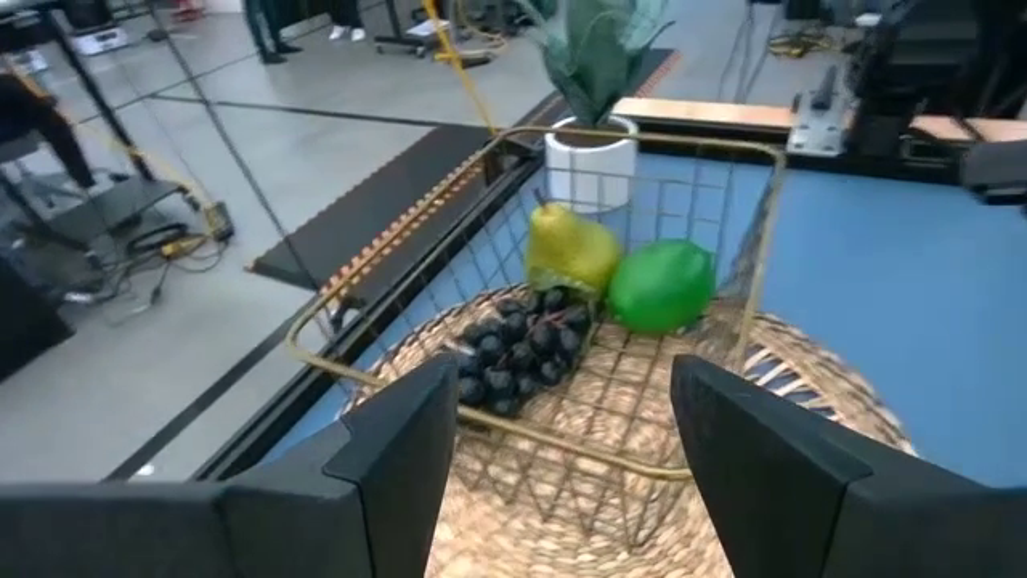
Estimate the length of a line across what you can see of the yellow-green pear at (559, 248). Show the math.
Real span ≈ 7.4 cm
Endpoints: (527, 243), (619, 258)
Span in pixels = √((619 − 527)² + (258 − 243)²) = 93 px
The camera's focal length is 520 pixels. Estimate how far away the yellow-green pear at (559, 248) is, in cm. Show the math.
Distance = focal length × real span / span in pixels = 520 × 7.4 / 93 = 41.4 cm
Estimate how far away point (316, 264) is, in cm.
205.7
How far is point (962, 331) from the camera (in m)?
0.376
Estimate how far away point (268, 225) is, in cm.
243.8
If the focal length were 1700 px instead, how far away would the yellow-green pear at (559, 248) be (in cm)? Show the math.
Distance = focal length × real span / span in pixels = 1700 × 7.4 / 93 = 135.3 cm
